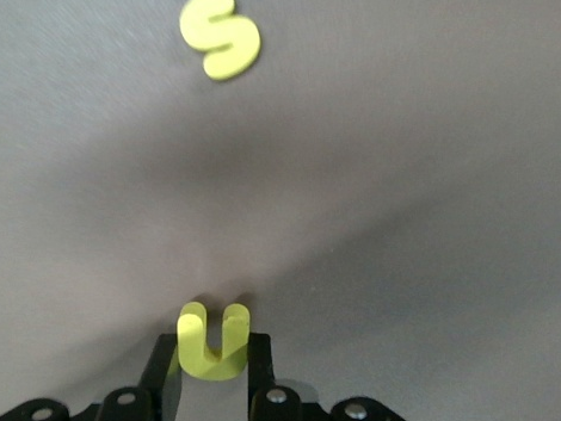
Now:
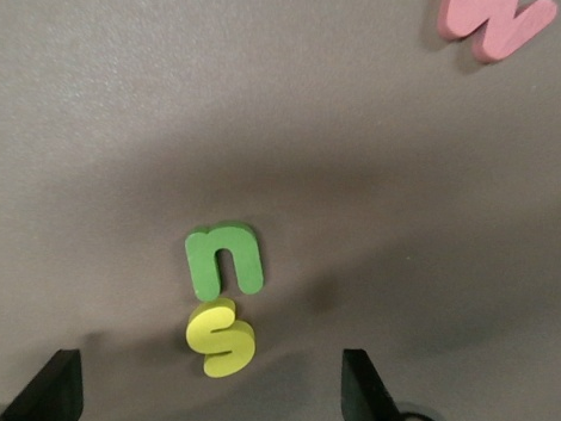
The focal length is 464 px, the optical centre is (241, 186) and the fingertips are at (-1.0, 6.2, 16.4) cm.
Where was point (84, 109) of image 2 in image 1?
out of view
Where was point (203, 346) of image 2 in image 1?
[201, 41]
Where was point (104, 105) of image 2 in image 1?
out of view
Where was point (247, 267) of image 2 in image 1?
out of view
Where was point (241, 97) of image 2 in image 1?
out of view
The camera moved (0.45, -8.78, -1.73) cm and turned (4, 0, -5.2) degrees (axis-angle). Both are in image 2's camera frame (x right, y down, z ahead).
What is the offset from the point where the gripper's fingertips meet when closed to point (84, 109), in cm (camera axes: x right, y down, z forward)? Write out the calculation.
Same point in image 1: out of view, so can't triangulate
Estimated depth: about 14.8 cm
Right of the camera = (x - centre x) * depth / focal length = (84 - 241) * 14.8 / 464 = -5.0 cm
Down from the camera = (y - centre y) * depth / focal length = (109 - 186) * 14.8 / 464 = -2.5 cm
From the fingertips = (right, down, depth) - fingertips = (-5.0, -2.5, 14.8) - (-1.0, 6.2, 16.4) = (-4.0, -8.7, -1.6) cm
Between the fingers? no
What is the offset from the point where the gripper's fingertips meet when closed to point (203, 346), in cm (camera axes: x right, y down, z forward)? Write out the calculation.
Same point in image 1: (201, 41)
Lens distortion: small
With the camera's turn undone = (201, 41) rotated by (-4, 0, 5.2) degrees = (213, 73)
Shift in y = 73 - 346 = -273 px
Pixels from centre = 73 - 186 = -113 px
Depth = (focal length * move down - pixels from centre * move ahead) / shift = (464 * (-8.78) - (-113) * (-1.73)) / (-273) = (-4073.92 - 195.49) / (-273) = -4269.41 / (-273) = 15.6 cm
Right of the camera = (x - centre x) * depth / focal length = (203 - 241) * 15.6 / 464 = -1.3 cm
Down from the camera = (y - centre y) * depth / focal length = (346 - 186) * 15.6 / 464 = 5.4 cm
From the fingertips = (right, down, depth) - fingertips = (-1.3, 5.4, 15.6) - (-1.0, 6.2, 16.4) = (-0.3, -0.8, -0.8) cm
Between the fingers? yes
